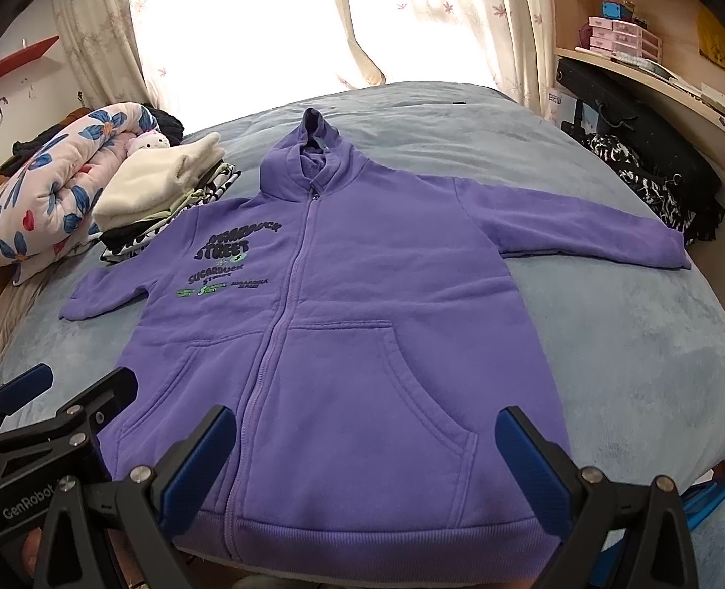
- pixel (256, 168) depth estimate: 680 millimetres
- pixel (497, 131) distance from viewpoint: 644 millimetres
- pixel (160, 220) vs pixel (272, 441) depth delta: 315 millimetres
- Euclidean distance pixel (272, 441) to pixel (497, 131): 793 millimetres
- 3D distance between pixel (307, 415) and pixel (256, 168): 643 millimetres
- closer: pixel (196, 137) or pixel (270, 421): pixel (270, 421)
